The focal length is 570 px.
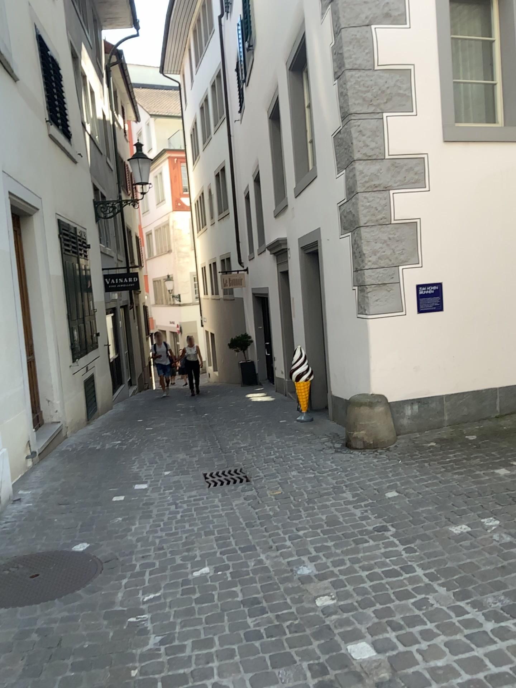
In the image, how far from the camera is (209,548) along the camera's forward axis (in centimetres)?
344

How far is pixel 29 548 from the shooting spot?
3619 mm

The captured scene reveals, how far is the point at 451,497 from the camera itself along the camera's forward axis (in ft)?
12.5

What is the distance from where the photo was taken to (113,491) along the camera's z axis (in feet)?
15.2

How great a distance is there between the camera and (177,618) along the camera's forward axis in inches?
105

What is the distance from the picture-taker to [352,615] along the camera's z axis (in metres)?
2.56

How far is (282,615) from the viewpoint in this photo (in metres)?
2.61

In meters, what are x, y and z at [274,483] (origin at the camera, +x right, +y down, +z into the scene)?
(0.12, 1.13, 4.56)

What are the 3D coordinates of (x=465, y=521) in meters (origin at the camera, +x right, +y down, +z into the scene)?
(1.22, 1.06, 3.40)

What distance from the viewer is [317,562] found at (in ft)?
10.2

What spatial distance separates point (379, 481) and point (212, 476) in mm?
1413

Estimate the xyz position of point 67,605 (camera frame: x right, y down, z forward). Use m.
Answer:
(-0.96, 1.32, 2.88)

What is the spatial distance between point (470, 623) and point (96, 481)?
342cm

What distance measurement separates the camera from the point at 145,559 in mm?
3365

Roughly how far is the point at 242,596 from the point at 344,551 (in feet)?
2.26
